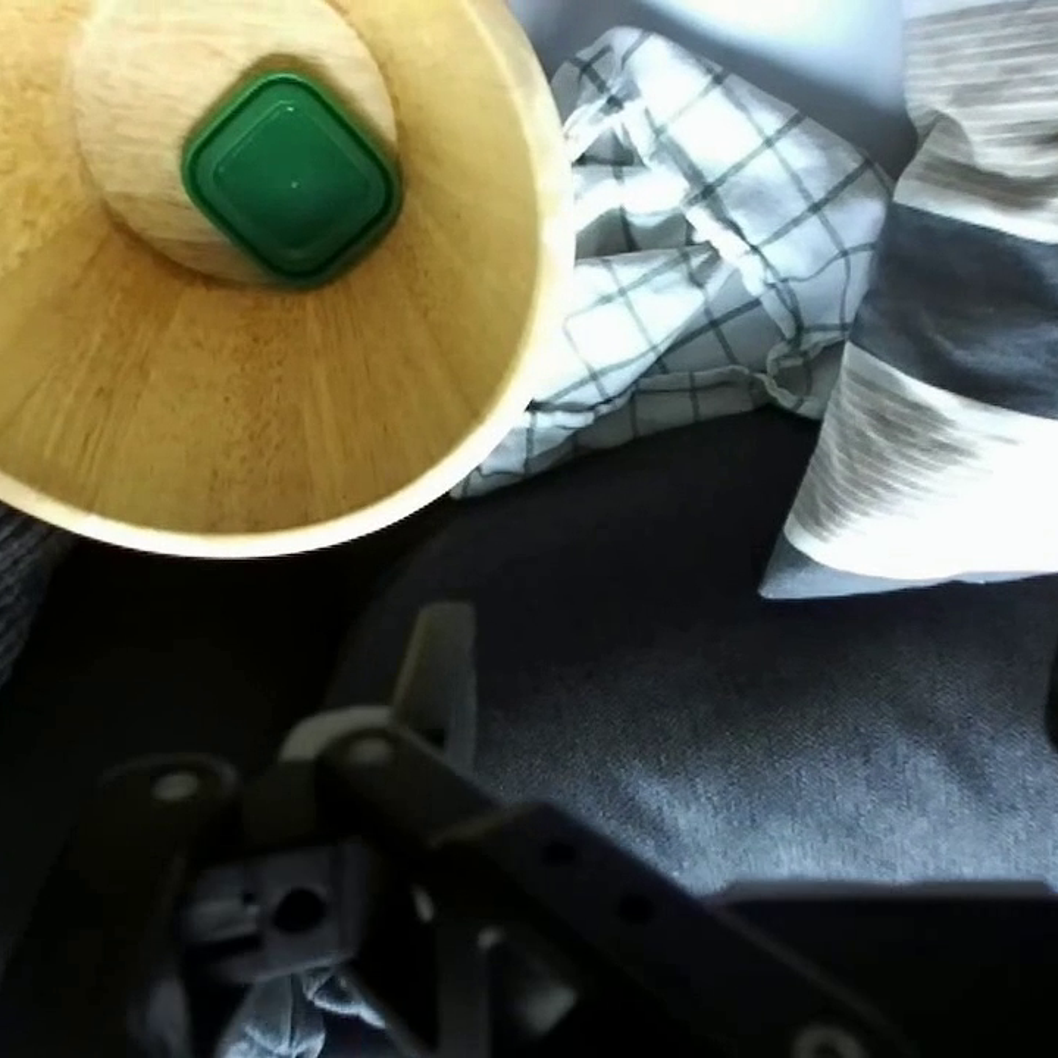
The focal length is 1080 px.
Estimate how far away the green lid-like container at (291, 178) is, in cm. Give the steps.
Real size ≈ 8.9 cm
Edges: (232, 241), (353, 120)
Size in the image = √((353 − 232)² + (241 − 120)²) = 171 px
Depth = focal length × real size / size in the image = 1080 × 8.9 / 171 = 56.2 cm
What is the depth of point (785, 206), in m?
0.535
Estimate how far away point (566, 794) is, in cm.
54.9
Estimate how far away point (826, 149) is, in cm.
52.5
